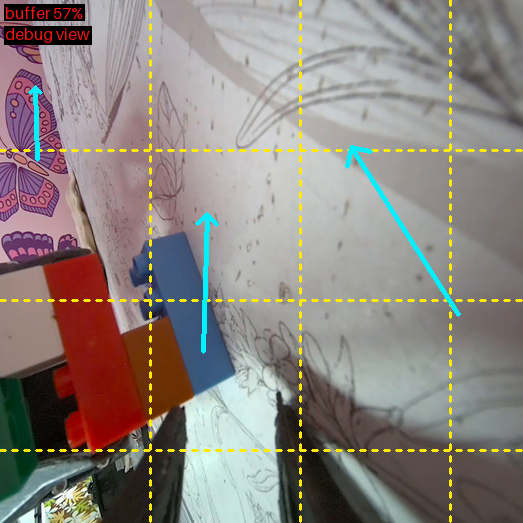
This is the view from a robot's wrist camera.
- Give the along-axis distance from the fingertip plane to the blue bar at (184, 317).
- About 36 millimetres.
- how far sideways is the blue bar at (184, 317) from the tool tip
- 19 millimetres to the left.
